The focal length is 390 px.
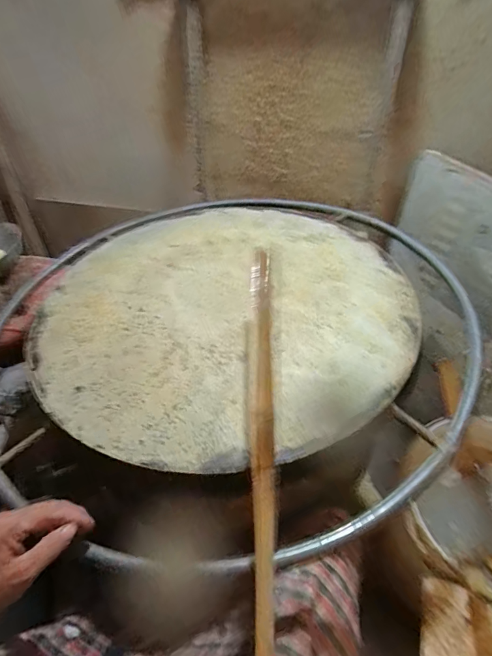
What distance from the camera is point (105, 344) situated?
2.032 feet

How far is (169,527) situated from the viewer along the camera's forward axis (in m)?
0.786

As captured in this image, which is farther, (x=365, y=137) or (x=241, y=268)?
(x=365, y=137)

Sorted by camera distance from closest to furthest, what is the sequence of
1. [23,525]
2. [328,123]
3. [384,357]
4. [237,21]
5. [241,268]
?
[23,525] → [384,357] → [241,268] → [237,21] → [328,123]

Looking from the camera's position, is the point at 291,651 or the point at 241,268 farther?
the point at 241,268

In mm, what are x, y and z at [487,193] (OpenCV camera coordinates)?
(486, -270, 793)

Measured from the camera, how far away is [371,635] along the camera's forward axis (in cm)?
87.1

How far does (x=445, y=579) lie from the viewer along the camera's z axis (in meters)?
0.531

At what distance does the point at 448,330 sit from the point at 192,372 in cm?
70.6

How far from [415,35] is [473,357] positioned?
0.650 meters

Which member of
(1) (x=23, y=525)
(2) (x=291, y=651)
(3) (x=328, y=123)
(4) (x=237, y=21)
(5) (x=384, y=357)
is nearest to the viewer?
(1) (x=23, y=525)

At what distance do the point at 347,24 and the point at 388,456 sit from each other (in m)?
0.864

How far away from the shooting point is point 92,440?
50.1 centimetres

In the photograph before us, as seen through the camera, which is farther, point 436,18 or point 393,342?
point 436,18

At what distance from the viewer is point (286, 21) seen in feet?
2.764

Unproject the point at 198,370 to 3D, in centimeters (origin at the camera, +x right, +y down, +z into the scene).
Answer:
(-7.0, 6.1, 57.1)

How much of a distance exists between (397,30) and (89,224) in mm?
1076

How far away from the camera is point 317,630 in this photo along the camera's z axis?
0.437 m

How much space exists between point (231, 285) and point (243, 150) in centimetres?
51.1

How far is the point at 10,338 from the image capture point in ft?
2.866

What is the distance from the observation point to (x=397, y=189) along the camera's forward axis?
39.59 inches

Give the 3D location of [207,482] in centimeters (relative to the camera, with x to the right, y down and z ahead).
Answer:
(-8.0, 31.9, 81.2)

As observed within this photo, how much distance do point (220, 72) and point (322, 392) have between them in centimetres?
79.3
